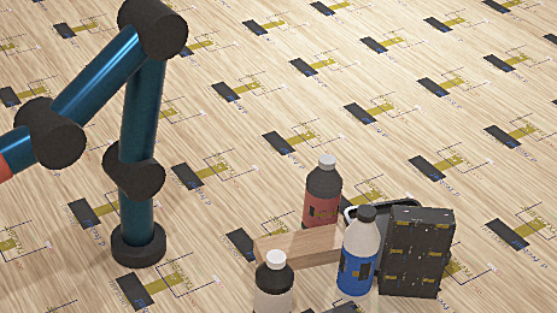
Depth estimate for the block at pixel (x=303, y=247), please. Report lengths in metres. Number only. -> 1.34
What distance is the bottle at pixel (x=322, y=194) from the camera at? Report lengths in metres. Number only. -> 1.34
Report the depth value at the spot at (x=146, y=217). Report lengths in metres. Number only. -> 1.28
